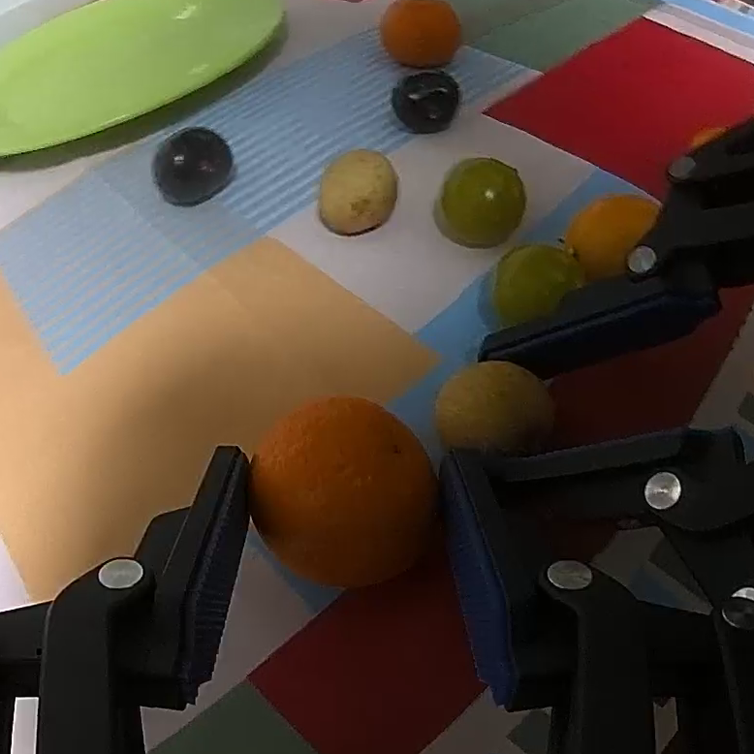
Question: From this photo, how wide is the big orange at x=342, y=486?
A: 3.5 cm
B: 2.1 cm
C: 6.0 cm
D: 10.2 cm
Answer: A

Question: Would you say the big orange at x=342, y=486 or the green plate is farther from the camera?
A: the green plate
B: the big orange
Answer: A

